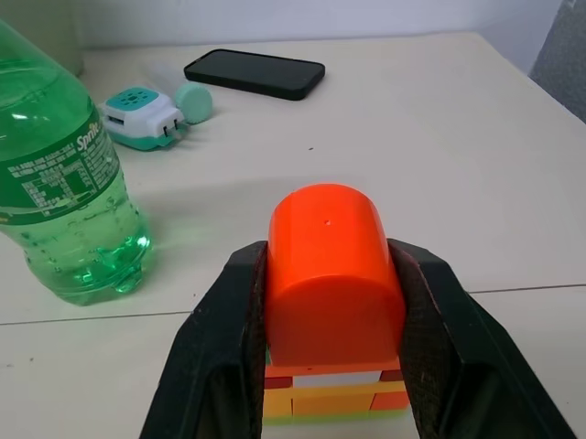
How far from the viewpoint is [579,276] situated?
0.203 metres

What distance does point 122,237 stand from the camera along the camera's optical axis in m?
0.192

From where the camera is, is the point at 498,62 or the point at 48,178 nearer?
the point at 48,178

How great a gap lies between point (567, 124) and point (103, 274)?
40.1 cm

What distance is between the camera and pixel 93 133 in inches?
6.15

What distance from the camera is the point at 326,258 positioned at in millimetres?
76

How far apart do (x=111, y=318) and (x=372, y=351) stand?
15.6 cm

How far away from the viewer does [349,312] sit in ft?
0.253

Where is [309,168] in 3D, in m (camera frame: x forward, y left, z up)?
(0.284, -0.017, 0.039)

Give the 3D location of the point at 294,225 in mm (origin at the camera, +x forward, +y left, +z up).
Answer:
(87, -2, -2)

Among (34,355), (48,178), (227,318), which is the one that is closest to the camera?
(227,318)

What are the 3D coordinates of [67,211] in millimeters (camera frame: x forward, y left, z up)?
(158, 97, 3)

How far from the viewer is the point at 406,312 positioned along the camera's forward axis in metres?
0.078

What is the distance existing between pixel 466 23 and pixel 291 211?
1.754 ft

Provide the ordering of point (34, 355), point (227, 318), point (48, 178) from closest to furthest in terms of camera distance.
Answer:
point (227, 318)
point (48, 178)
point (34, 355)

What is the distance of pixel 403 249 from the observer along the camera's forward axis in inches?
3.39

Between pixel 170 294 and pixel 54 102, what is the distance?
11.0cm

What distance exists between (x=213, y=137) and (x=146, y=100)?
0.063 metres

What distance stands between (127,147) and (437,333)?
0.314 m

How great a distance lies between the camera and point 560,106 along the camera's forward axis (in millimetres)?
353

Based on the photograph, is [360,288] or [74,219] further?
[74,219]

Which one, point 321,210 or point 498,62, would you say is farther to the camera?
point 498,62

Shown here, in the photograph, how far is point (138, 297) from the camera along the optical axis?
20.0cm
